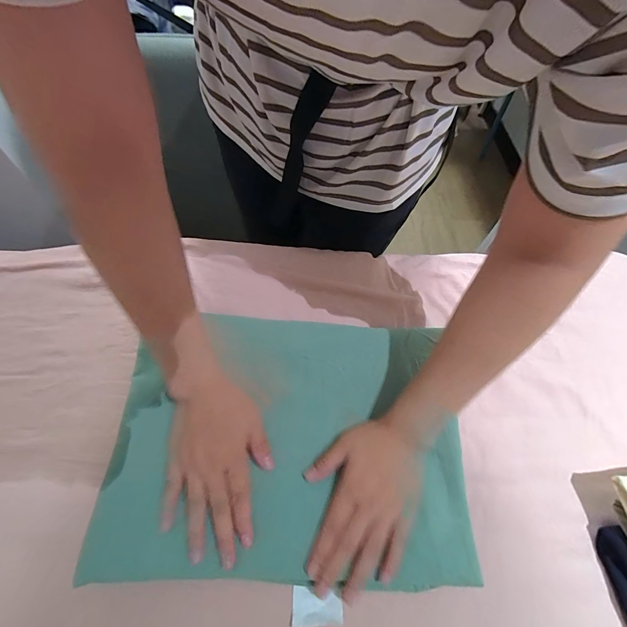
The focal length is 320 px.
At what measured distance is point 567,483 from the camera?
375 mm

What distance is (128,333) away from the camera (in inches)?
16.65

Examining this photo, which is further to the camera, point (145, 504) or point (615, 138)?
point (145, 504)

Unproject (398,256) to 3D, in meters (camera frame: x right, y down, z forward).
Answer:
(0.139, -0.093, 0.526)

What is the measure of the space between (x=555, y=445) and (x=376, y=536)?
0.840ft

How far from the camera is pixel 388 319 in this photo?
459mm

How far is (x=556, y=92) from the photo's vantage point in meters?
0.175

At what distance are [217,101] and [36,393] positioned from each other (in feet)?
1.465

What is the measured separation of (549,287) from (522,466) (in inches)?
9.97

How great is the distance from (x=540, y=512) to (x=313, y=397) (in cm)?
28.8

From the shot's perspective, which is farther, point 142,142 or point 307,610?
point 307,610

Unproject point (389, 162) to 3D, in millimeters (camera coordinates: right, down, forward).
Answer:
(90, -179, 381)

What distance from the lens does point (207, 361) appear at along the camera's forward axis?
328mm

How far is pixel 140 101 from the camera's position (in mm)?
222

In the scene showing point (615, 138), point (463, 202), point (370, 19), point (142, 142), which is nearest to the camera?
point (615, 138)

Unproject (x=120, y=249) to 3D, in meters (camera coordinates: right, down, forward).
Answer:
(-0.146, -0.049, 0.243)

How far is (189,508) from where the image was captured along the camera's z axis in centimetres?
31.9

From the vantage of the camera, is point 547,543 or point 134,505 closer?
point 134,505

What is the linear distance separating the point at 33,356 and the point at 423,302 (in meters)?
0.543

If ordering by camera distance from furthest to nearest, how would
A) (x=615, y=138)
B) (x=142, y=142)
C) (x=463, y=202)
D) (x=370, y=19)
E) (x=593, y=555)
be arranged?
(x=463, y=202) → (x=593, y=555) → (x=142, y=142) → (x=370, y=19) → (x=615, y=138)

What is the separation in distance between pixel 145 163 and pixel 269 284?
23.9 centimetres

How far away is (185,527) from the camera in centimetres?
31.6

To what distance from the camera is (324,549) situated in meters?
0.312
